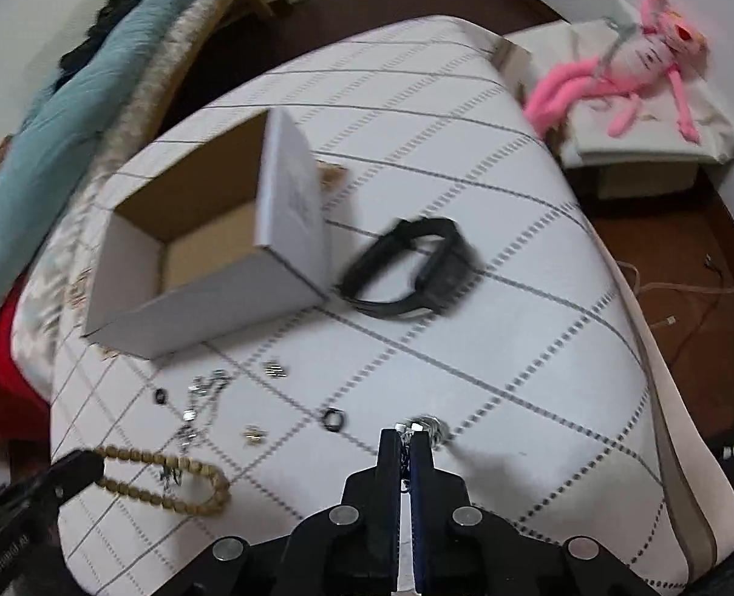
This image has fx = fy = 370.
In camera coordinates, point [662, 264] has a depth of 549 millimetres.
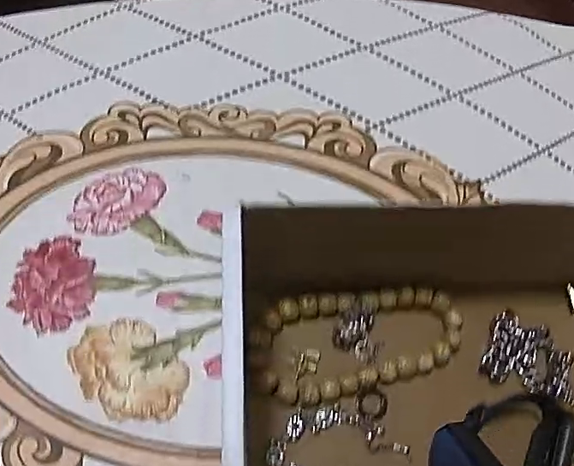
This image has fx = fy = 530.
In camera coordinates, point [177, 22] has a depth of 324 millimetres.
